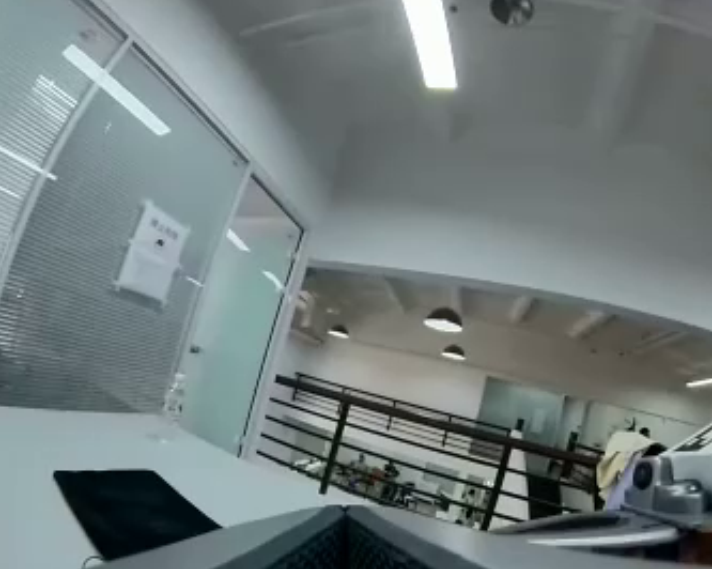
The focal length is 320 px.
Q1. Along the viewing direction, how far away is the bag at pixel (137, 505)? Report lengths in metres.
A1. Around 0.43 metres.

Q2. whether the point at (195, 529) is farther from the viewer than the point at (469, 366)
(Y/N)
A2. N.

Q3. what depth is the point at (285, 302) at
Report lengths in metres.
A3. Around 2.71 metres.

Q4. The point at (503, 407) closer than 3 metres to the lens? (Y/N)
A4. N.

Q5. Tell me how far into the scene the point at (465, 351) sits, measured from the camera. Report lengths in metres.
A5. Around 5.62 metres.

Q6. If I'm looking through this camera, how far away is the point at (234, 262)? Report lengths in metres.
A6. Around 2.20 metres.

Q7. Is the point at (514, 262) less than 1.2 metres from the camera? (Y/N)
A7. N.

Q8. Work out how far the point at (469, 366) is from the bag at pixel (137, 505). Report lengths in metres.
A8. Around 5.77 metres.

